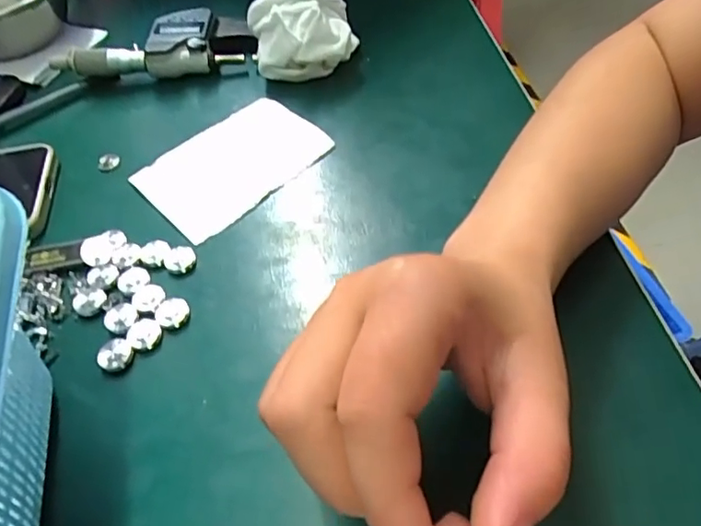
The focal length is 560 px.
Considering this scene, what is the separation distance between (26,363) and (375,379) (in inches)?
7.15

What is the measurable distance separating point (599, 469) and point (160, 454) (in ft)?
0.581

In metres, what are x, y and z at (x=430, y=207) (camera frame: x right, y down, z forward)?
(0.043, -0.029, 0.299)

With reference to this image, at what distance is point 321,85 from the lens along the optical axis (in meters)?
0.378

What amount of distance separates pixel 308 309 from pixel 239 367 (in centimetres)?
4.3

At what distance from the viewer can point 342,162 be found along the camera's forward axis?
1.062 feet

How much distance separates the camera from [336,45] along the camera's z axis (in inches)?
13.98

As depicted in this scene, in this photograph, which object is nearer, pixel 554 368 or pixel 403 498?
pixel 403 498

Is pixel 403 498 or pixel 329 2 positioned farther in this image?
pixel 329 2

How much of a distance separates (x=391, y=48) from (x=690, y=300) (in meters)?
1.408

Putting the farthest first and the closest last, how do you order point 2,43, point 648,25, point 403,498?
point 2,43, point 648,25, point 403,498

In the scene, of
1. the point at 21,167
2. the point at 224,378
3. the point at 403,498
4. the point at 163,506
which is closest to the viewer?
the point at 403,498

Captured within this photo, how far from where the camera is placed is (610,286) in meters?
0.257

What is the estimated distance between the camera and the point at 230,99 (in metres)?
0.384

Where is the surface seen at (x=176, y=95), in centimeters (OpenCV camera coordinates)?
(-12.3, -11.8, 39.5)

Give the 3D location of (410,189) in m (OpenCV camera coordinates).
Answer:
(0.033, -0.040, 0.308)

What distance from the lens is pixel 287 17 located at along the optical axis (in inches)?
13.67

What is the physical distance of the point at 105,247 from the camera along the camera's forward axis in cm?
30.0

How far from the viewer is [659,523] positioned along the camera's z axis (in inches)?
8.23

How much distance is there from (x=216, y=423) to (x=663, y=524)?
0.178 m

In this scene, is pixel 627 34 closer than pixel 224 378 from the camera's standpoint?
No

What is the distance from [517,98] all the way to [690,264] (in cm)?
131.2

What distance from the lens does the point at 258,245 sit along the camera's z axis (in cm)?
29.7
